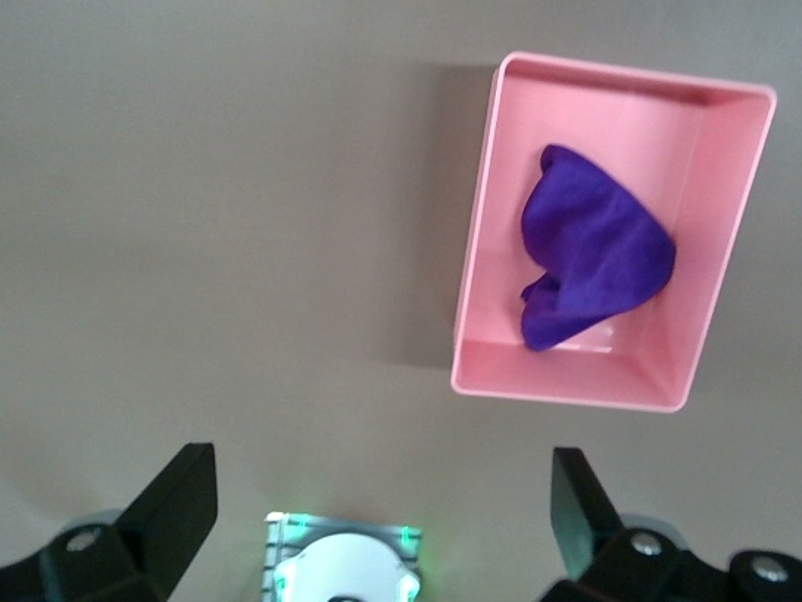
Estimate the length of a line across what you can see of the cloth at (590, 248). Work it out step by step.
Physical size ≈ 15.8 cm
Edge pixels: (526, 248), (674, 248)
Size in pixels = 674 - 526 = 148 px
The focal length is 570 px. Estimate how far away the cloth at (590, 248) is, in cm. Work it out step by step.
Distance from the camera = focal length * physical size / size in pixels = 570 * 15.8 / 148 = 60.9 cm
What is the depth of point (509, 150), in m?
0.587
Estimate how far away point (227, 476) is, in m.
0.705
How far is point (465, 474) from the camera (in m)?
0.714
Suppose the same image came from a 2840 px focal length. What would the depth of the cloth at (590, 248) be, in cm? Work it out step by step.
Distance from the camera = focal length * physical size / size in pixels = 2840 * 15.8 / 148 = 303.2 cm
